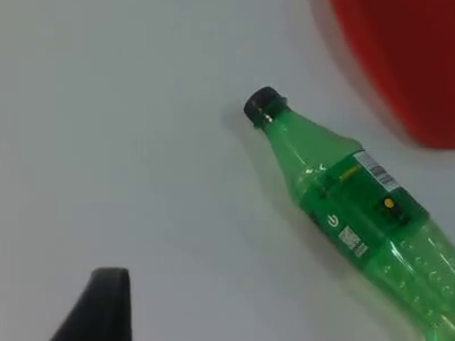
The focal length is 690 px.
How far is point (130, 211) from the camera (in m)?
0.48
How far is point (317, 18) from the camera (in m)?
0.62
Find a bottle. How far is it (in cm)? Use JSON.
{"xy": [365, 212], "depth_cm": 43.9}
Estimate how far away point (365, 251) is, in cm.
43.7
